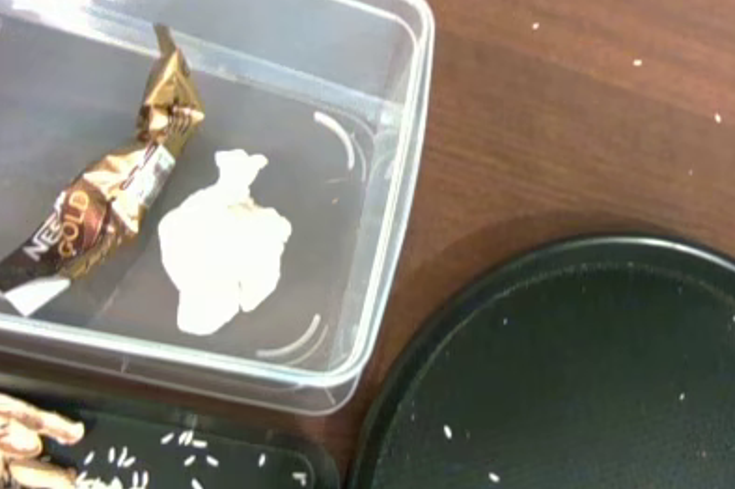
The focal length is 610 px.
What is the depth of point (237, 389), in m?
0.32
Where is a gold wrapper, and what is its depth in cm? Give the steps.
Pixel: (101, 204)
Edges: (21, 313), (189, 68)
Size in the image = sqrt((189 - 21)^2 + (313 - 68)^2) = 297 px
Physical size: about 14.2 cm
Depth = focal length * physical size / size in the image = 610 * 14.2 / 297 = 29.2 cm
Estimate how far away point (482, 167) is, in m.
0.39
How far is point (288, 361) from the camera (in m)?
0.33
